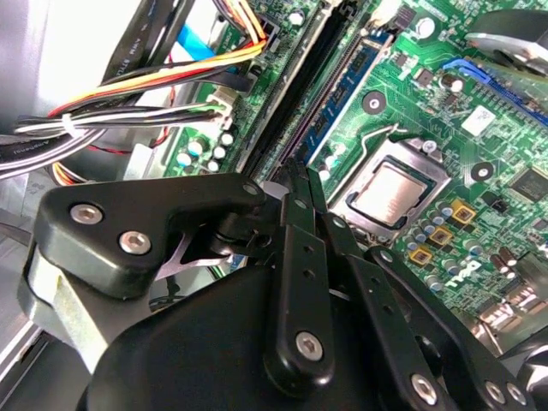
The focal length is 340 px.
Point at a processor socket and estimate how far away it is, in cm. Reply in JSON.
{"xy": [390, 188], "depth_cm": 19.1}
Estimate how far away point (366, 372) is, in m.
0.075
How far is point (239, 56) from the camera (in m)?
0.130
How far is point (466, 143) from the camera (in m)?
0.180
